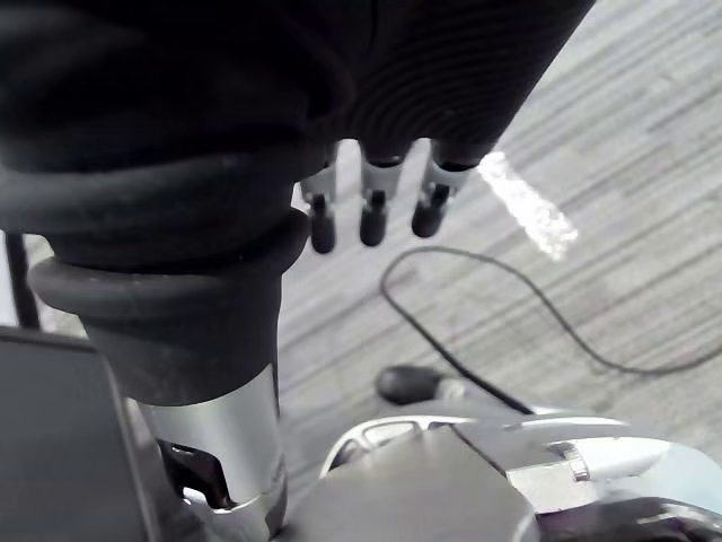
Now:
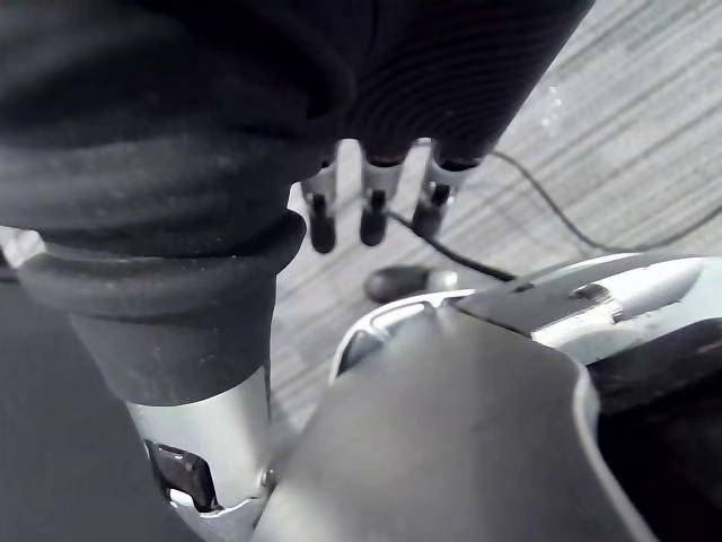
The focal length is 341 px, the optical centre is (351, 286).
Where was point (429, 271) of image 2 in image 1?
[439, 376]
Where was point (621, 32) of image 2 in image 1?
[617, 180]
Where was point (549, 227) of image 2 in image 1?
[561, 343]
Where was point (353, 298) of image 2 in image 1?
[361, 395]
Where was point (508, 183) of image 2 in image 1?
[518, 298]
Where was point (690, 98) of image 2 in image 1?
[688, 239]
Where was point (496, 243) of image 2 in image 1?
[508, 354]
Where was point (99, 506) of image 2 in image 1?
out of view
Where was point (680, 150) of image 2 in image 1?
[683, 284]
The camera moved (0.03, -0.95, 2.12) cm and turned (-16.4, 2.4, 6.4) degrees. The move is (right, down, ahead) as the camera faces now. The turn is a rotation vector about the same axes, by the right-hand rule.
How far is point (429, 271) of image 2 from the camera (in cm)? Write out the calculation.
In image 1: (439, 376)
Lens distortion: small
With the camera's turn undone = (439, 376) rotated by (16.4, -2.4, -6.4) degrees = (425, 267)
Shift in x = 425 - 429 = -4 px, too small to triangulate
Depth by eye ≈ 55.0 cm
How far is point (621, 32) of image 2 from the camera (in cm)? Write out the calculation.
In image 1: (617, 180)
Lens distortion: small
With the camera's turn undone = (617, 180) rotated by (16.4, -2.4, -6.4) degrees = (614, 31)
Shift in x = 614 - 621 = -7 px, too small to triangulate
Depth by eye ≈ 44.6 cm
